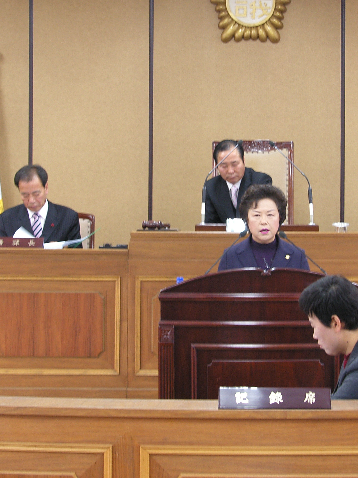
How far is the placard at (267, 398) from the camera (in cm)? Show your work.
Edges: (218, 397), (330, 397)
True size: about 31.1 cm
Size in pixels = 330 - 218 = 112 px
Focal length: about 1260 px
Depth = focal length * true size / size in pixels = 1260 * 31.1 / 112 = 349.9 cm
